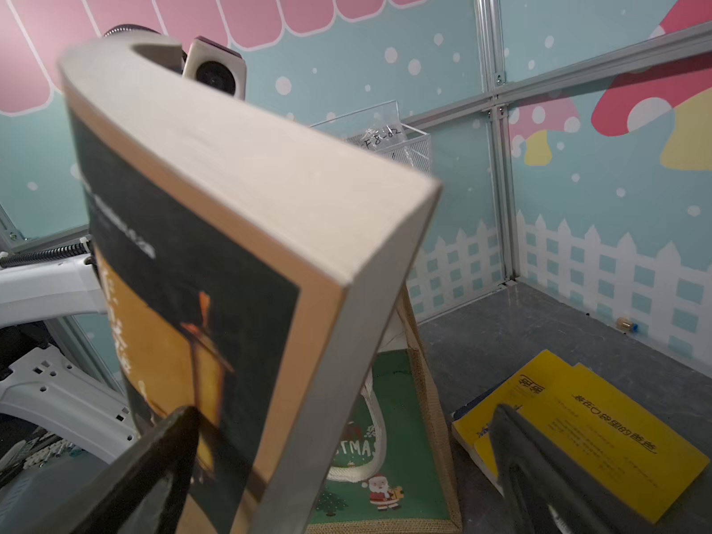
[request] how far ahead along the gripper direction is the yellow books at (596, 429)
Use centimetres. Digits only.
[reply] 18.2
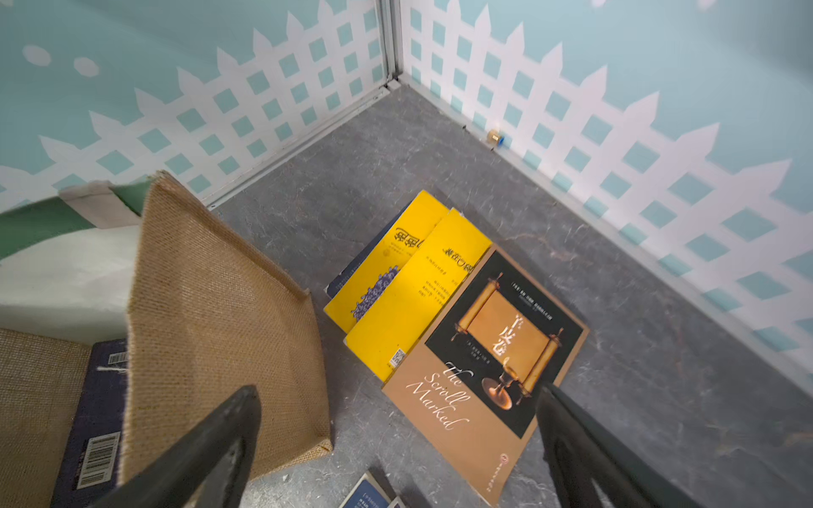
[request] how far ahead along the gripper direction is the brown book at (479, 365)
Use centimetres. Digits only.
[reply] 16.6
